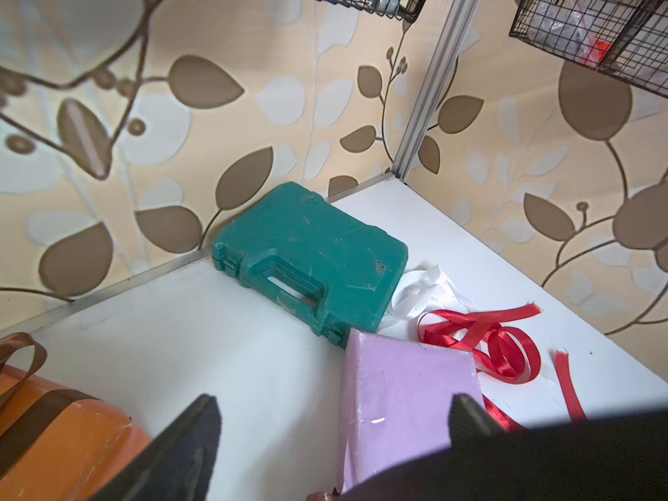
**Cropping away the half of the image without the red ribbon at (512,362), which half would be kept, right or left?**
right

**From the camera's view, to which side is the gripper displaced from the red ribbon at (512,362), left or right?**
left

